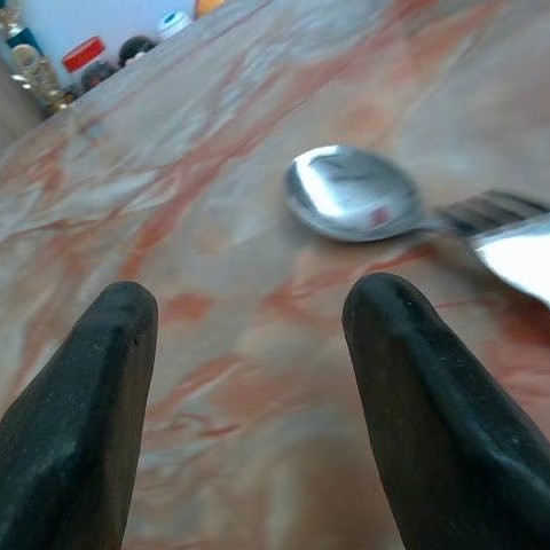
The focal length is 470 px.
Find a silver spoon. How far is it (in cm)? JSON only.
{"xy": [347, 194], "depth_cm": 17.1}
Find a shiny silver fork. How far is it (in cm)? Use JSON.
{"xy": [525, 240], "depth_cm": 12.4}
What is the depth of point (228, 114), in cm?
33.3
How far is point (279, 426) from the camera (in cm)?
14.0
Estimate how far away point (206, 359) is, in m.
0.174
